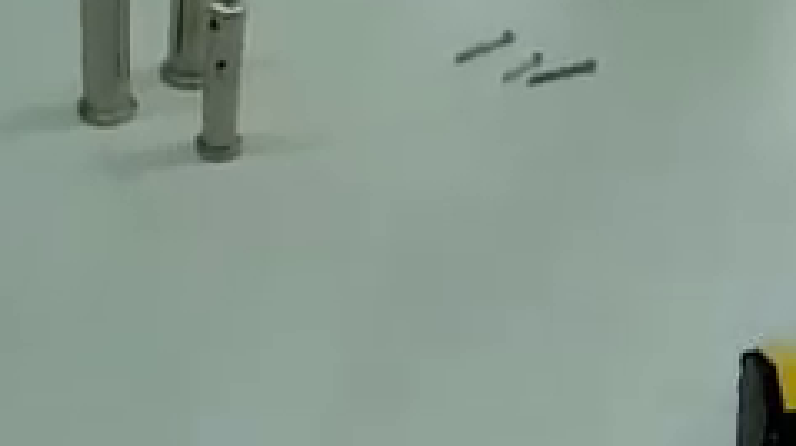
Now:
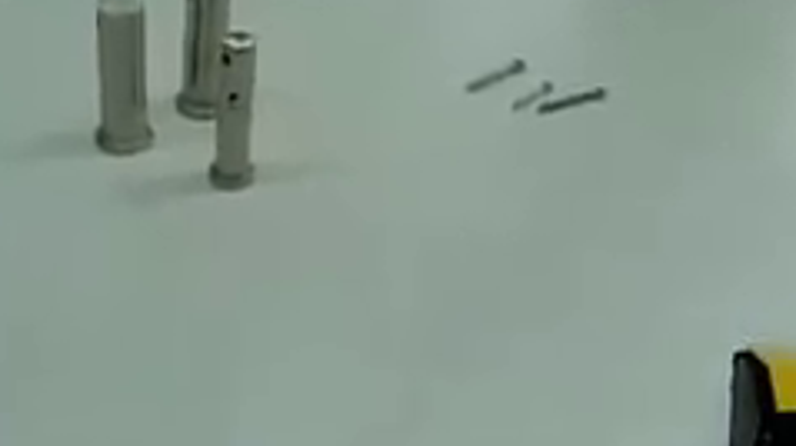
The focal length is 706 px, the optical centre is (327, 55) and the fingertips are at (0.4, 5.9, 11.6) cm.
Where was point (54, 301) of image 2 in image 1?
[38, 278]
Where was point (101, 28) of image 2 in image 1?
out of view
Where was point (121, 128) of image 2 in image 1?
[104, 98]
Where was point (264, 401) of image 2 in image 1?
[254, 382]
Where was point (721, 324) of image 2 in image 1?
[708, 306]
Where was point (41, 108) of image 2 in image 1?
[22, 79]
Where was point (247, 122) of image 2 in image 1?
[235, 91]
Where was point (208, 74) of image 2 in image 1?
[194, 42]
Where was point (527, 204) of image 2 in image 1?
[518, 178]
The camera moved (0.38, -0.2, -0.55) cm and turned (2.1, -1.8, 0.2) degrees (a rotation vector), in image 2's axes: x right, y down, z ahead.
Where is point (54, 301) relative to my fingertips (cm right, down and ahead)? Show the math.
In image 1: (38, 278)
Lens distortion: too large to triangulate
Depth by eye ~ 21.2 cm
Right of the camera ~ -9.0 cm
Down from the camera ~ 8.2 cm
From the fingertips = (right, down, depth) - fingertips = (-9.0, 8.2, 21.2) - (0.4, 5.9, 11.6) = (-9.4, 2.3, 9.6) cm
Would closing now pinch that exact spot? no
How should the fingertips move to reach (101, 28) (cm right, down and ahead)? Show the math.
In image 1: out of view, so can't triangulate
Depth by eye ~ 26.4 cm
Right of the camera ~ -8.7 cm
Down from the camera ~ -1.0 cm
From the fingertips = (right, down, depth) - fingertips = (-8.7, -1.0, 26.4) - (0.4, 5.9, 11.6) = (-9.1, -6.9, 14.8) cm
Would closing now pinch that exact spot? no
